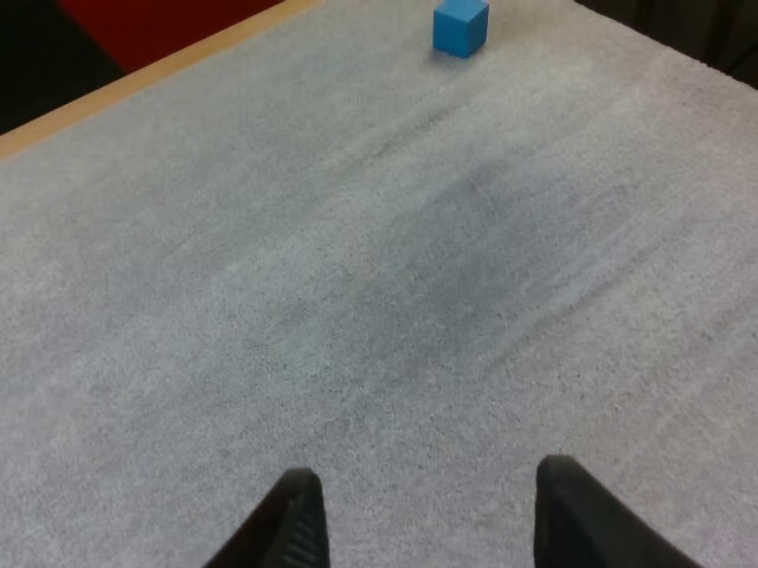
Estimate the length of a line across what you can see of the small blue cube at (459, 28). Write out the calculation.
True size ≈ 5.3 cm
Endpoints: (432, 28), (487, 28)
Apparent size = 487 − 432 = 55 px
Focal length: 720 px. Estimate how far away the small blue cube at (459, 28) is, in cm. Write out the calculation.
Distance from the camera = focal length × true size / apparent size = 720 × 5.3 / 55 = 69.4 cm
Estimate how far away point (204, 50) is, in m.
0.737
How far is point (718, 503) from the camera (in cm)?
42.8
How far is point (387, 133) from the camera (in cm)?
64.5
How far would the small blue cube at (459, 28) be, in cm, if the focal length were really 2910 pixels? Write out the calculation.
Distance from the camera = focal length × true size / apparent size = 2910 × 5.3 / 55 = 280.4 cm
